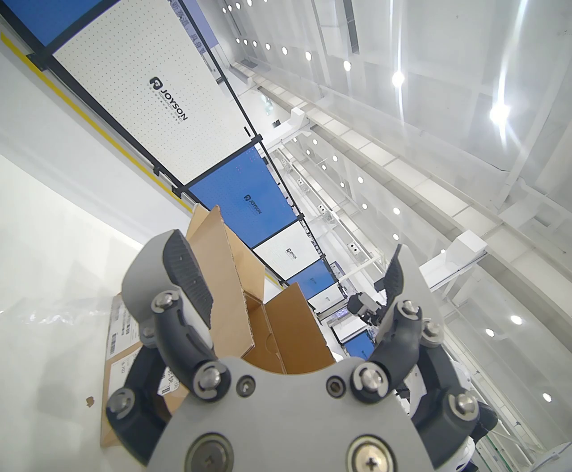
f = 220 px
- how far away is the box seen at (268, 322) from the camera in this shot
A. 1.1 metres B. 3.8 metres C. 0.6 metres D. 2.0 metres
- C
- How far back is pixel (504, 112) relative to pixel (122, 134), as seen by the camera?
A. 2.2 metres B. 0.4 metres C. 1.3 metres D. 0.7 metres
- C
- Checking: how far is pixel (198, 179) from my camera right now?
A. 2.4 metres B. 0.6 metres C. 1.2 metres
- A
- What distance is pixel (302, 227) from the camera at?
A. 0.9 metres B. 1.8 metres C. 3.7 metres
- C
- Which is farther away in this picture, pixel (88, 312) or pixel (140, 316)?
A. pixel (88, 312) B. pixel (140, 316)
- A
